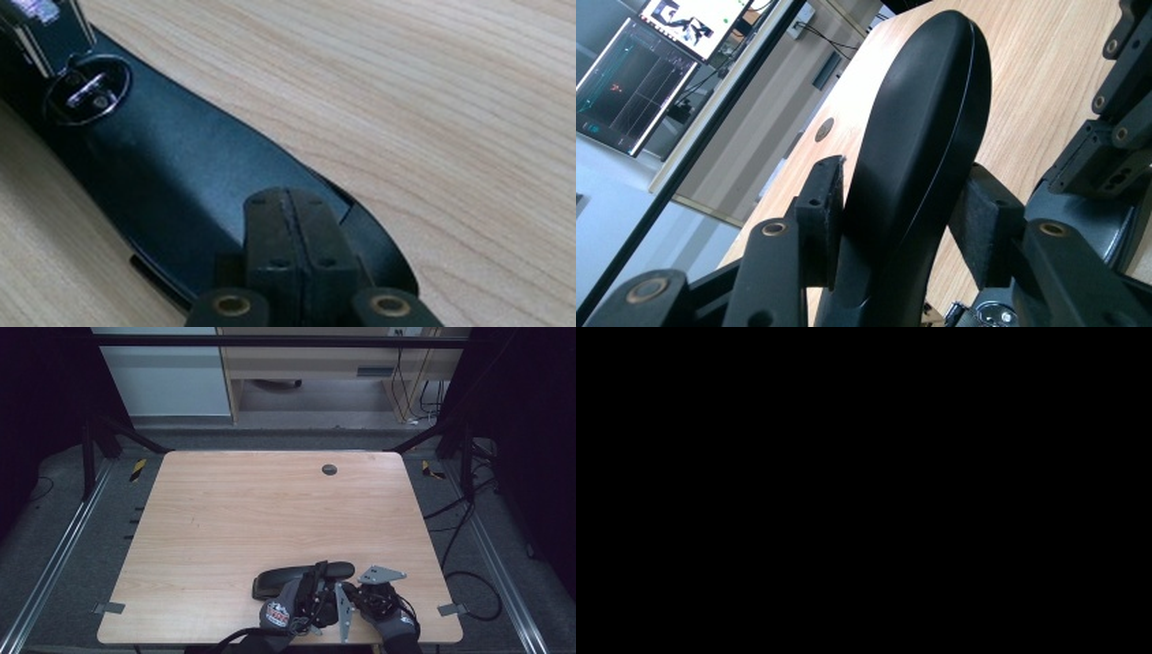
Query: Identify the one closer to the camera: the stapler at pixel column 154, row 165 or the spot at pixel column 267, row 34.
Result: the stapler at pixel column 154, row 165
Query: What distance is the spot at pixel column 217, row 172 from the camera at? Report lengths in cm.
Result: 12.5 centimeters
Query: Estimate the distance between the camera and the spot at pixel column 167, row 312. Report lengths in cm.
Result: 12.0 centimeters
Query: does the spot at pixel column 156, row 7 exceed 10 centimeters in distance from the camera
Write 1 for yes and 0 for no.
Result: 1
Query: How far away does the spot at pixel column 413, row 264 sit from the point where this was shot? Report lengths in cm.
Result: 12.8 centimeters
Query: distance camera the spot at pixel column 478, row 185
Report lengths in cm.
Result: 14.1 centimeters
